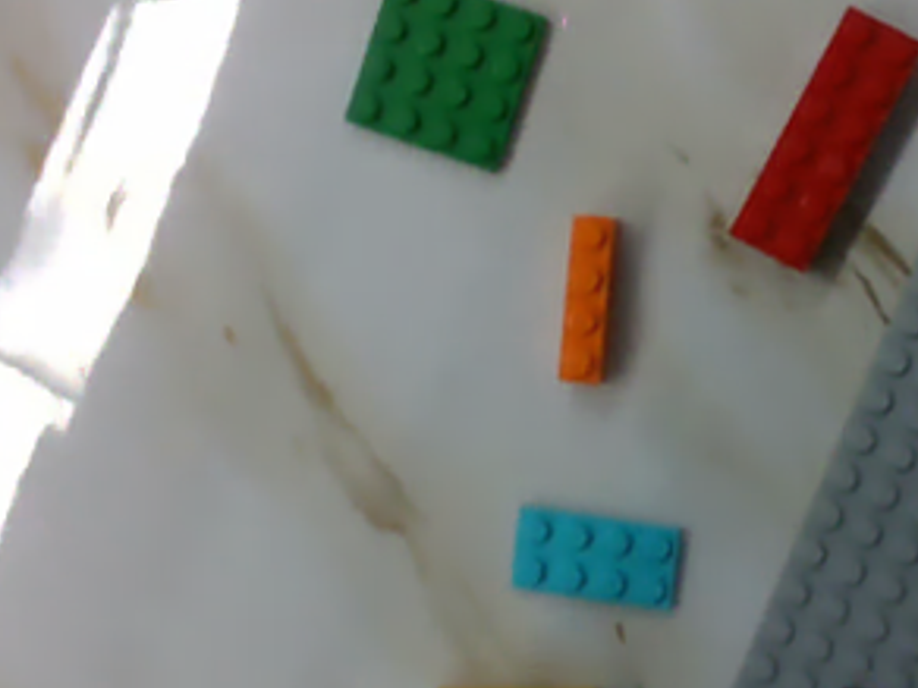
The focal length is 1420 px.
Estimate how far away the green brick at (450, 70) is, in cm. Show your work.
Actual size ≈ 3.2 cm
Endpoints: (371, 44), (524, 95)
Size in the image = √((524 - 371)² + (95 - 44)²) = 161 px
Depth = focal length × actual size / size in the image = 1420 × 3.2 / 161 = 28.2 cm
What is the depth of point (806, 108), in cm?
26.5
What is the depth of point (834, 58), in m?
0.264
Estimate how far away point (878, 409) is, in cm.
27.1
